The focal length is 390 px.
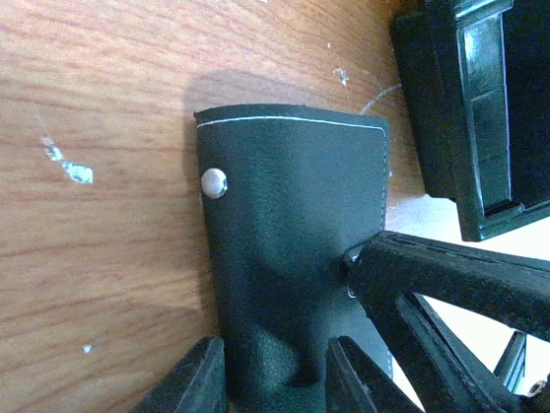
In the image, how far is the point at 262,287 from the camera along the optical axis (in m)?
0.090

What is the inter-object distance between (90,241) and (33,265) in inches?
0.42

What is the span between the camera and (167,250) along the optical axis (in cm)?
8.6

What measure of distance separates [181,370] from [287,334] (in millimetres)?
31

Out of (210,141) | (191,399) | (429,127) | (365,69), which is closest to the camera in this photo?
(191,399)

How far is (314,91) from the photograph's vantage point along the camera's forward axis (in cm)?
13.2

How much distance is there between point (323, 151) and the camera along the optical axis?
0.100 metres

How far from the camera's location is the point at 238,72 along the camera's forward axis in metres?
0.103

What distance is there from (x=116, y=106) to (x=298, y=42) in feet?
0.226

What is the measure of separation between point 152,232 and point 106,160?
0.018m

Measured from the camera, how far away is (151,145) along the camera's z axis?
8.3 cm

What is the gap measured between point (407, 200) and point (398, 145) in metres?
0.030

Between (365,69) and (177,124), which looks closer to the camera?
(177,124)

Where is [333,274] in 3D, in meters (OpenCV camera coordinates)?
(0.016, 0.019, 0.107)

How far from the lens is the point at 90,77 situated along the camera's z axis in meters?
0.072

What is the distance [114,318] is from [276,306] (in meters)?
0.036

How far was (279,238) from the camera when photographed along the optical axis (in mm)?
91

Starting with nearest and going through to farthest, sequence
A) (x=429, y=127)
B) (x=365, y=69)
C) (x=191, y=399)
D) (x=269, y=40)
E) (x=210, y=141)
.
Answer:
1. (x=191, y=399)
2. (x=210, y=141)
3. (x=269, y=40)
4. (x=365, y=69)
5. (x=429, y=127)

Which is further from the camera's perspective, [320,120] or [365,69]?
[365,69]

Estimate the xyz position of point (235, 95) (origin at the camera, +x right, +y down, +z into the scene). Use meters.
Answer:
(-0.011, -0.029, 0.102)

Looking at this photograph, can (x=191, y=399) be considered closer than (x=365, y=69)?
Yes

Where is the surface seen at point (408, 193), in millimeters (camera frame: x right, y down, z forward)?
(69, -7, 202)

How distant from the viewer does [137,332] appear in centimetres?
8.1
